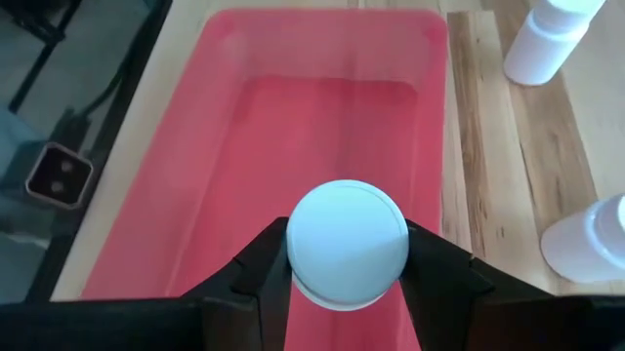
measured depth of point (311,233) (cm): 8.9
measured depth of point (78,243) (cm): 26.1
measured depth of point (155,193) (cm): 21.2
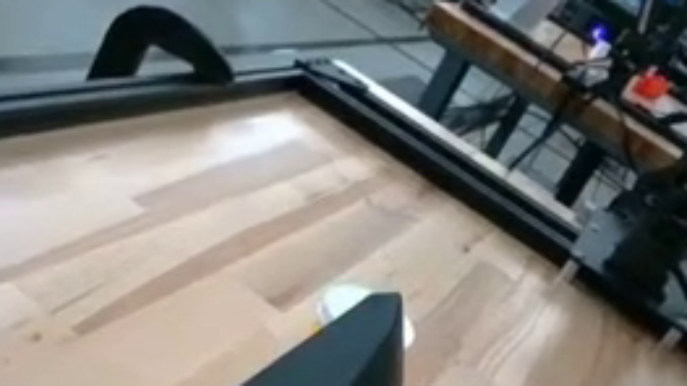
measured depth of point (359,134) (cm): 80.5
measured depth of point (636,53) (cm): 180.4
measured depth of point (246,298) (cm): 48.2
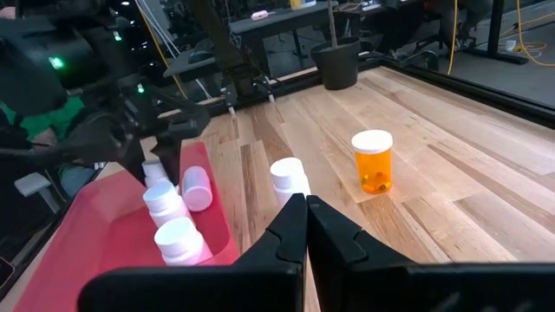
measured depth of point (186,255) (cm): 25.3
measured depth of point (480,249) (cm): 24.3
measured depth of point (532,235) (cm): 24.2
